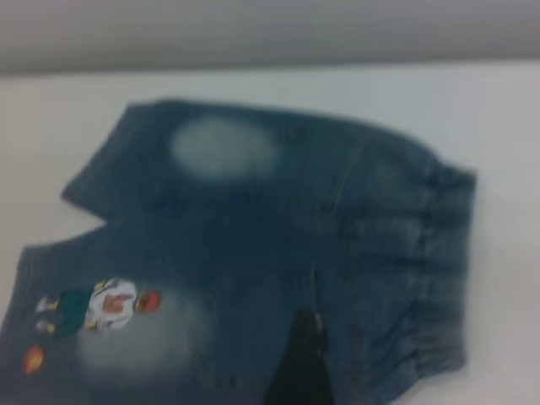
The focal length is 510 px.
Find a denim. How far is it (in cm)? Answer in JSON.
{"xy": [297, 240], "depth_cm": 55.3}
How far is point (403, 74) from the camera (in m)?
0.68
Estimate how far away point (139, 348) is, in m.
0.53
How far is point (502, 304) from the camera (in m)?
0.46
